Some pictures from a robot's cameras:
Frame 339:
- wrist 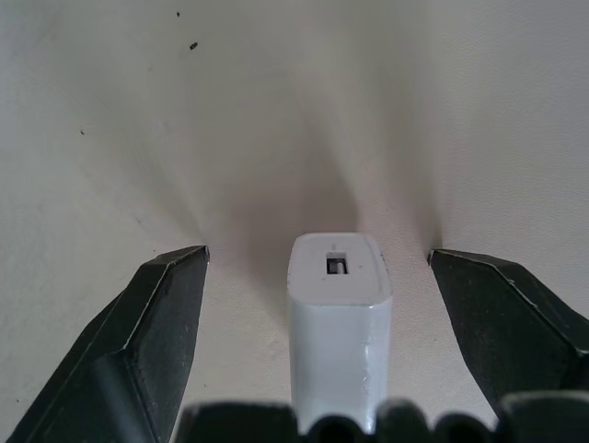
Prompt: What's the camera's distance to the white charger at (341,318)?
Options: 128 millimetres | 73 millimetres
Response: 73 millimetres

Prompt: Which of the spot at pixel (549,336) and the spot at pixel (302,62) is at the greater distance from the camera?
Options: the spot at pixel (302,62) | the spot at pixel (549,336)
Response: the spot at pixel (302,62)

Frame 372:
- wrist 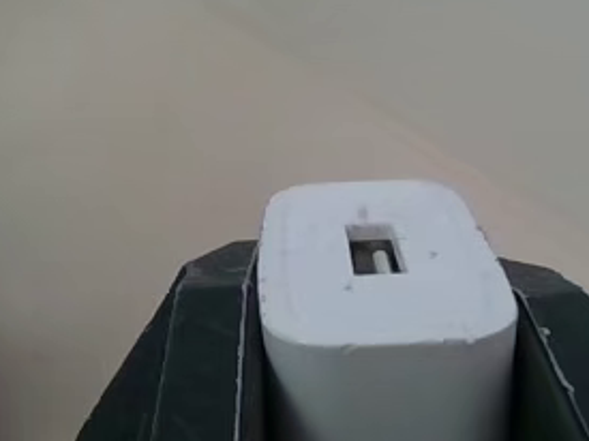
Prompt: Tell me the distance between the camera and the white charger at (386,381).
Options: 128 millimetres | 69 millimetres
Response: 69 millimetres

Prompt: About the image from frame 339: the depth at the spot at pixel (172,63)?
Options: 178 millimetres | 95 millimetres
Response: 95 millimetres

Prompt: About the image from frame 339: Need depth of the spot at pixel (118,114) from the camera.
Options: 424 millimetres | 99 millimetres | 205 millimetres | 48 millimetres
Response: 99 millimetres

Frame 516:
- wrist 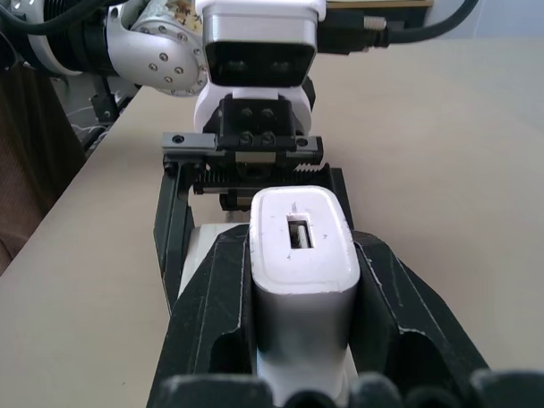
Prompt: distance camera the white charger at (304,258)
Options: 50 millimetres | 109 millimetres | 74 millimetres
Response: 74 millimetres

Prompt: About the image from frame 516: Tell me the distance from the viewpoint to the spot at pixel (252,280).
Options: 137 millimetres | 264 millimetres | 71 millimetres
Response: 71 millimetres

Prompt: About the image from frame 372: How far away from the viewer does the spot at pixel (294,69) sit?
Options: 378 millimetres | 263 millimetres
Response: 378 millimetres

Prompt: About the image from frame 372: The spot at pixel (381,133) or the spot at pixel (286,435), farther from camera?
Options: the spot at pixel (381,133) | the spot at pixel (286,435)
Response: the spot at pixel (381,133)

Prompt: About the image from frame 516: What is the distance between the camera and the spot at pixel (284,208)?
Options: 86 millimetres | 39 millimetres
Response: 86 millimetres

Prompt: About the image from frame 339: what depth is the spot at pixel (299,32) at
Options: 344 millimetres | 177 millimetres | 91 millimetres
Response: 91 millimetres

